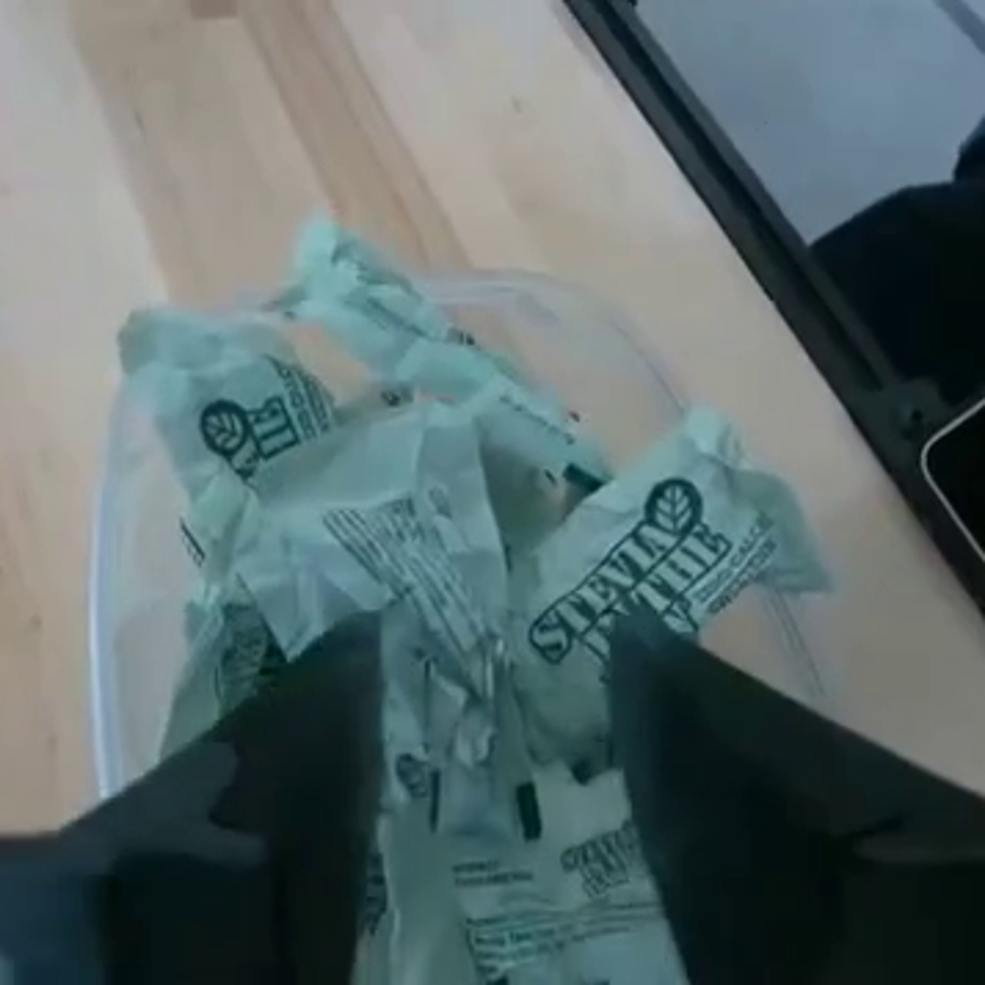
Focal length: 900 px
[request] Distance from the end of the fingers to the white packet at (691, 531), please. Tell me briefly.
[reply] Looks like 3.2 centimeters.
